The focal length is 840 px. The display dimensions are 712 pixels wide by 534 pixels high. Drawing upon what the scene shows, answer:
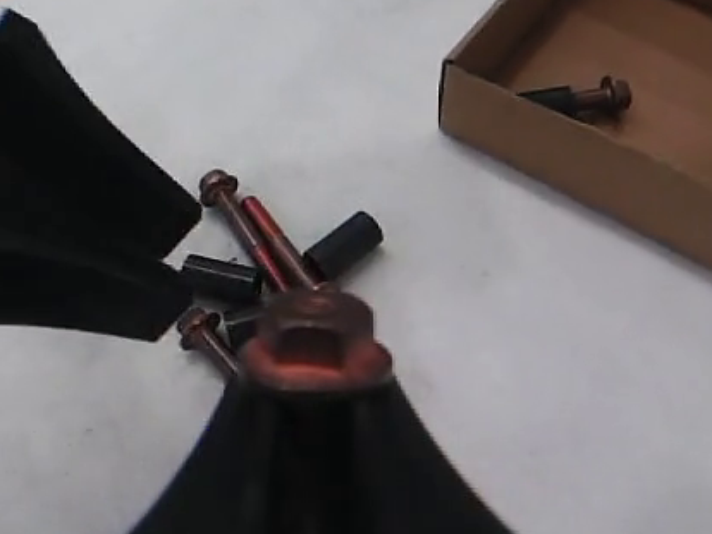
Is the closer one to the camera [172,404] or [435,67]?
[172,404]

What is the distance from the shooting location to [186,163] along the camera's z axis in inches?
16.08

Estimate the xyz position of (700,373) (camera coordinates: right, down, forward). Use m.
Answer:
(0.141, 0.043, 0.364)

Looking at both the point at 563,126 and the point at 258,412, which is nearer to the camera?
the point at 258,412

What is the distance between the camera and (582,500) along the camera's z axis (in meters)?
0.340

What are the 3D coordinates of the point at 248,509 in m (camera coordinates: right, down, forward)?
(-0.010, 0.023, 0.083)

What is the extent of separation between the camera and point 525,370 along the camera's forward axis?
36.3cm

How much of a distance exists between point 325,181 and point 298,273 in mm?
58

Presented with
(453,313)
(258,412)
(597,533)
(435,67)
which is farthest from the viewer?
(435,67)

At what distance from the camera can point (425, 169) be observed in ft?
1.342

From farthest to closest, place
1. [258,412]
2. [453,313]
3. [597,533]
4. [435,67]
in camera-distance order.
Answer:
[435,67], [453,313], [597,533], [258,412]

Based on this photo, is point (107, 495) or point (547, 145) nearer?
point (107, 495)

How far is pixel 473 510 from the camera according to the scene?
0.278 ft

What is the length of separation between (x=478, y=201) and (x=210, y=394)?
5.97 inches

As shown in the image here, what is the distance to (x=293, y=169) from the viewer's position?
408 millimetres

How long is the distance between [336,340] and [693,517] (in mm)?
280

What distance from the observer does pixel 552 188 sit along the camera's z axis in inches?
15.93

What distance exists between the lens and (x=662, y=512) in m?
0.339

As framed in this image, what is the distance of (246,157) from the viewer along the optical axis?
1.349ft

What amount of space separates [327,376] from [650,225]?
314 mm

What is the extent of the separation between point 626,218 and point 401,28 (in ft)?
0.515

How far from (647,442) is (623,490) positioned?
2.2 centimetres

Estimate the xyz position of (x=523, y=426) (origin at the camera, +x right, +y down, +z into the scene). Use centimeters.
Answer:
(6.7, 6.3, 35.3)
